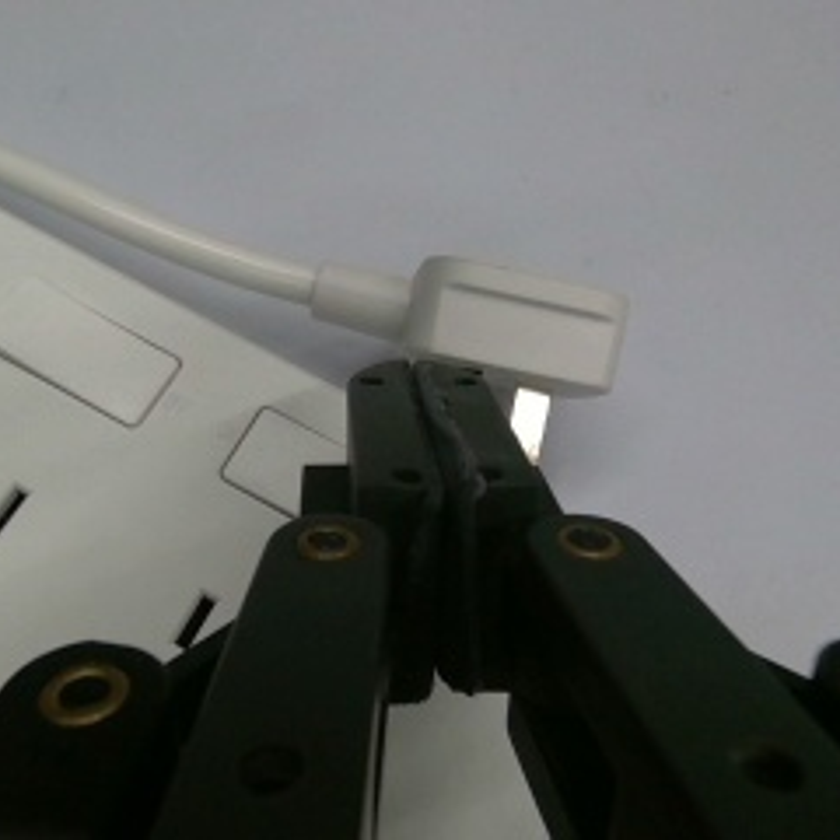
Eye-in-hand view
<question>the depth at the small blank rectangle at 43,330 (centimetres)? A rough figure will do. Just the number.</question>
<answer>12</answer>
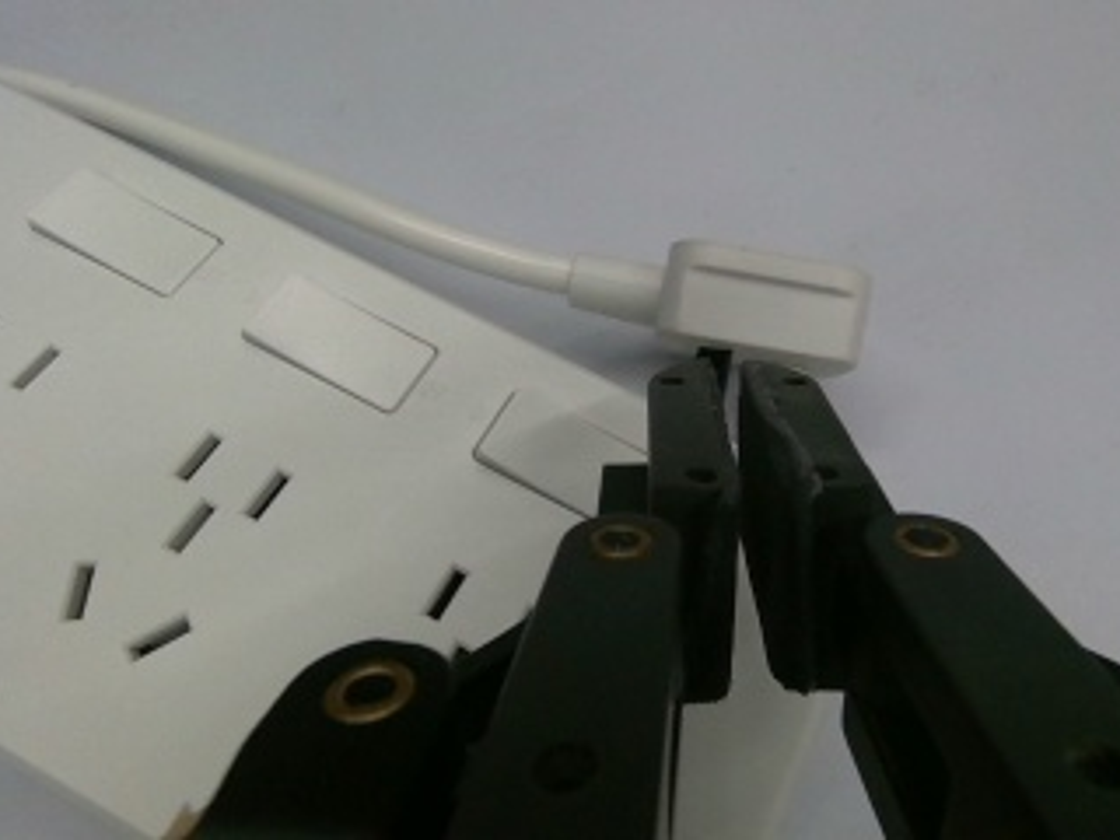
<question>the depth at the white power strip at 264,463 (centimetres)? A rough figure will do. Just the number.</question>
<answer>12</answer>
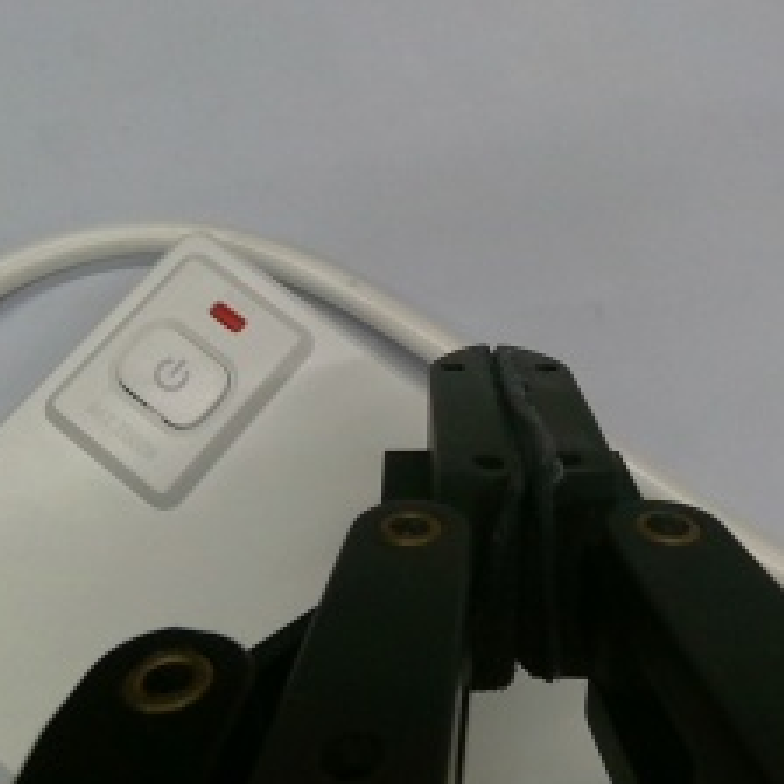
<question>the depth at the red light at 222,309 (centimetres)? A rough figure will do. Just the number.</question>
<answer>13</answer>
